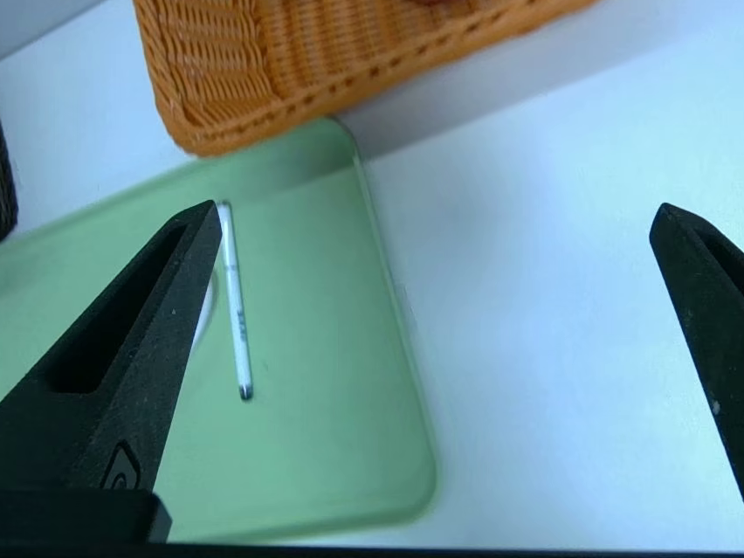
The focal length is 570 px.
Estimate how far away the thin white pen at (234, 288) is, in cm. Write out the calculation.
Physical span ≈ 13.9 cm
Opposite edges: (224, 202), (247, 400)
Span in pixels = √((247 - 224)² + (400 - 202)²) = 199 px
Depth = focal length × physical span / span in pixels = 570 × 13.9 / 199 = 39.8 cm
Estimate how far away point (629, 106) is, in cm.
32.0
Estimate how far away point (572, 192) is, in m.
0.329
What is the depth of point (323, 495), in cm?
37.1
